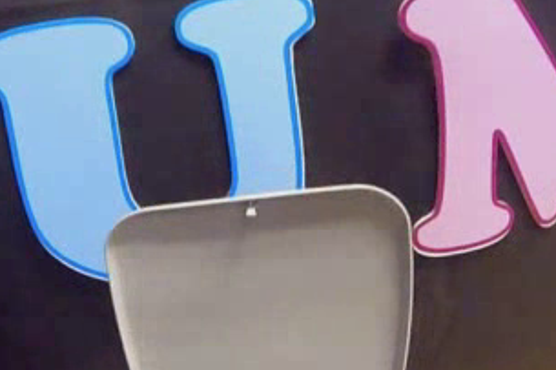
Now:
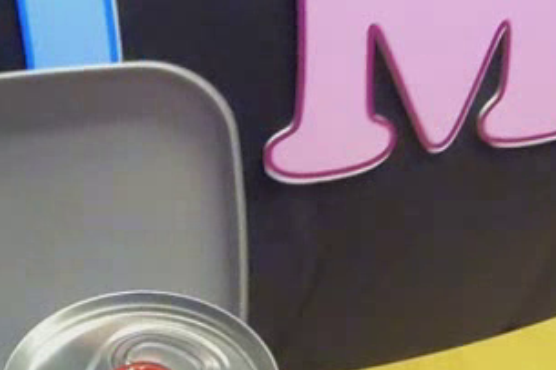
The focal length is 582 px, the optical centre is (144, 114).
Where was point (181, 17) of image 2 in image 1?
[350, 131]
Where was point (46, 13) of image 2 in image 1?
[249, 134]
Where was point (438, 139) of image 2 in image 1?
[548, 216]
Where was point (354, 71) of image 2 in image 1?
[482, 168]
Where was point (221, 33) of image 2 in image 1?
[381, 143]
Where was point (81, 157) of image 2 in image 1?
[312, 249]
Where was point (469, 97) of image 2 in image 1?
out of view
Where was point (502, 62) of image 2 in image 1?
out of view
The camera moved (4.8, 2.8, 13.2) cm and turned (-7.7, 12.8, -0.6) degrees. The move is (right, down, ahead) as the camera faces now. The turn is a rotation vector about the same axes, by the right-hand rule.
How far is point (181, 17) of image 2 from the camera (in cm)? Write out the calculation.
Match in image 1: (350, 131)
Lens distortion: too large to triangulate
Depth ≈ 43.0 cm
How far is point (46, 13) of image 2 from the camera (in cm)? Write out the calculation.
Match in image 1: (249, 134)
Lens distortion: too large to triangulate
Depth ≈ 41.9 cm
